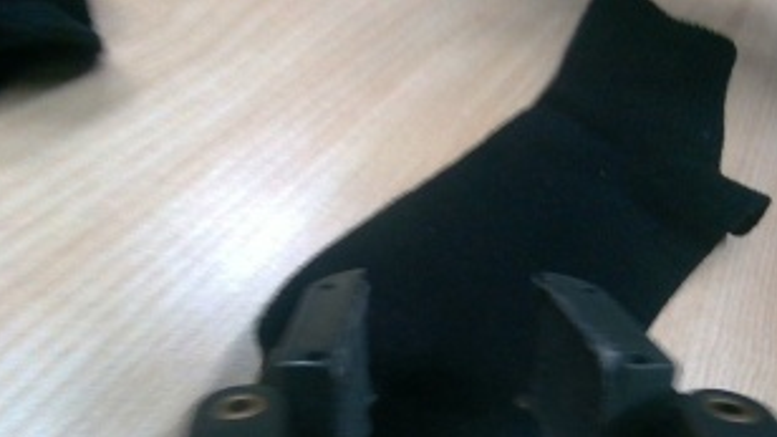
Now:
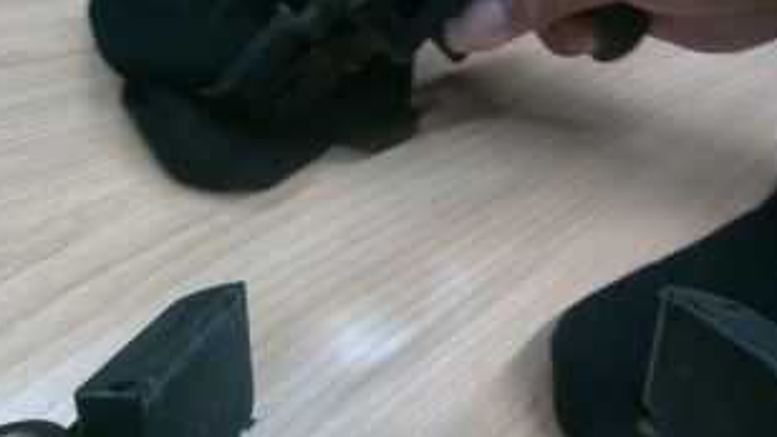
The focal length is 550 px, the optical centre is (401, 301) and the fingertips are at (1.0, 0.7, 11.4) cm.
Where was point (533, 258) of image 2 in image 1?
[265, 210]
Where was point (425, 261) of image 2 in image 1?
[121, 240]
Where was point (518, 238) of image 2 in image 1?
[245, 188]
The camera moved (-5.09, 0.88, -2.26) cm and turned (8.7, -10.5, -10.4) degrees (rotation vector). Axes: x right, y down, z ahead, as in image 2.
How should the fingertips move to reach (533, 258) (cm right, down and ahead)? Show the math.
Match in image 1: (265, 210)
Lens distortion: small
With the camera's turn undone = (265, 210) rotated by (-8.7, 10.5, 10.4) degrees = (380, 282)
Disparity in x = 380 - 533 = -153 px
Pixels from centre = 380 - 401 = -21 px
Depth = (focal length · move right - pixels from centre · move ahead) / disparity = (550 · (-5.09) - (-21) · (-2.26)) / (-153) = (-2799.5 - 47.46) / (-153) = -2846.96 / (-153) = 18.6 cm
Right of the camera = (x - centre x) · depth / focal length = (533 - 401) · 18.6 / 550 = 4.5 cm
Down from the camera = (y - centre y) · depth / focal length = (258 - 301) · 18.6 / 550 = -1.5 cm
Offset = (right, down, depth) - fingertips = (4.5, -1.5, 18.6) - (1.0, 0.7, 11.4) = (3.5, -2.2, 7.2) cm
Between the fingers? no
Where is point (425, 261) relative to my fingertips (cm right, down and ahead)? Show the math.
Match in image 1: (121, 240)
Lens distortion: small
With the camera's turn undone = (121, 240) rotated by (-8.7, 10.5, 10.4) degrees = (247, 288)
Disparity in x = 247 - 425 = -178 px
Pixels from centre = 247 - 401 = -154 px
Depth = (focal length · move right - pixels from centre · move ahead) / disparity = (550 · (-5.09) - (-154) · (-2.26)) / (-178) = (-2799.5 - 348.04) / (-178) = -3147.54 / (-178) = 17.7 cm
Right of the camera = (x - centre x) · depth / focal length = (425 - 401) · 17.7 / 550 = 0.8 cm
Down from the camera = (y - centre y) · depth / focal length = (261 - 301) · 17.7 / 550 = -1.3 cm
Offset = (right, down, depth) - fingertips = (0.8, -1.3, 17.7) - (1.0, 0.7, 11.4) = (-0.2, -2.0, 6.3) cm
Between the fingers? no
